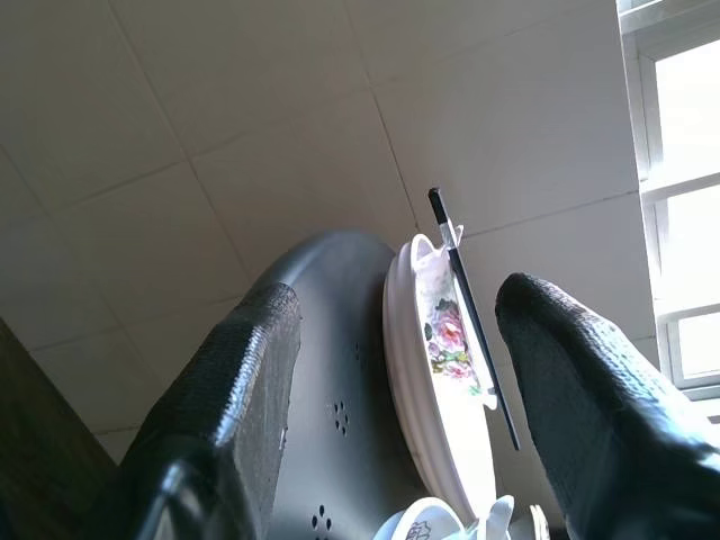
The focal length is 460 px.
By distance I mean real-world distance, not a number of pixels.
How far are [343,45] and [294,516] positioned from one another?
0.457 meters

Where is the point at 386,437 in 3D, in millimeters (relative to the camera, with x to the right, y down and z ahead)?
(16, 109, 293)

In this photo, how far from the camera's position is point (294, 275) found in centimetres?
24.2

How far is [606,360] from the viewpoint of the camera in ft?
0.212

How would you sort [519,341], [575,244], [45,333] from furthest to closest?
[45,333] → [575,244] → [519,341]

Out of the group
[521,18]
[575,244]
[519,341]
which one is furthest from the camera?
[575,244]

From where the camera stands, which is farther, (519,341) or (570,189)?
(570,189)

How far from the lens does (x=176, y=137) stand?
0.581m

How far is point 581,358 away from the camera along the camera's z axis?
0.219 feet

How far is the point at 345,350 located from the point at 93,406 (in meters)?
0.828

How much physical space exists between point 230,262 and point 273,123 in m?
0.216

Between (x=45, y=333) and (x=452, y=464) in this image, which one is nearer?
(x=452, y=464)

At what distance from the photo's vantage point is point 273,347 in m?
0.075

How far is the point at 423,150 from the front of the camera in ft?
1.723

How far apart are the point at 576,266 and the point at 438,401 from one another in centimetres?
36.5

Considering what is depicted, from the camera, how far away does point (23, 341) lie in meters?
0.843

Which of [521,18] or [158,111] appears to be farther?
[158,111]

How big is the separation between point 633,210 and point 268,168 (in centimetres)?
43.4

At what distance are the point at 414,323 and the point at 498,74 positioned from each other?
1.029 feet

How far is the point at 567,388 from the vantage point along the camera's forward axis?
0.069 m

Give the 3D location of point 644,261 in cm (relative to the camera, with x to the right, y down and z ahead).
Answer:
(33.8, -0.6, 54.5)

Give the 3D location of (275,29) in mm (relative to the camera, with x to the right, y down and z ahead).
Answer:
(-93, -257, 495)

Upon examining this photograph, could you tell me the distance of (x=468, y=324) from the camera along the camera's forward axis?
0.328m
